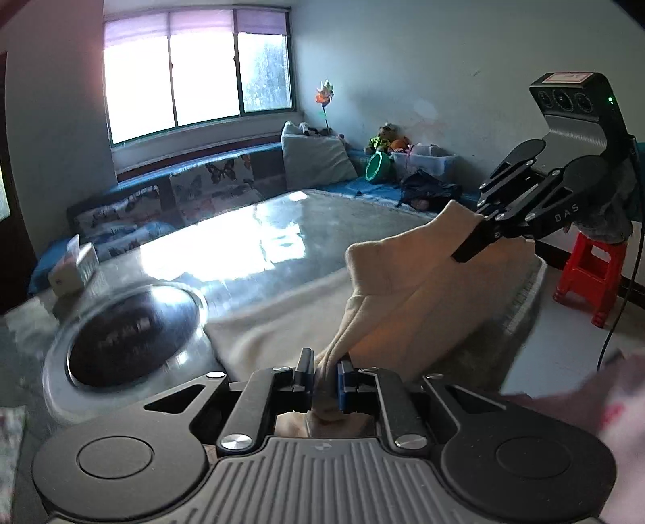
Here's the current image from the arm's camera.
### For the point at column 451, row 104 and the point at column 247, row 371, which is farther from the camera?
the point at column 451, row 104

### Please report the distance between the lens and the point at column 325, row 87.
7.5 feet

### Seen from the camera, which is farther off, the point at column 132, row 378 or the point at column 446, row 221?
the point at column 132, row 378

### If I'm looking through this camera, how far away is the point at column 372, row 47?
6.5 feet

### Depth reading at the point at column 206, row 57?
7.1 feet

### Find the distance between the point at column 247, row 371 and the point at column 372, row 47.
9.1 feet

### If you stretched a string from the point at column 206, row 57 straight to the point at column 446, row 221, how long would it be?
10.6 feet

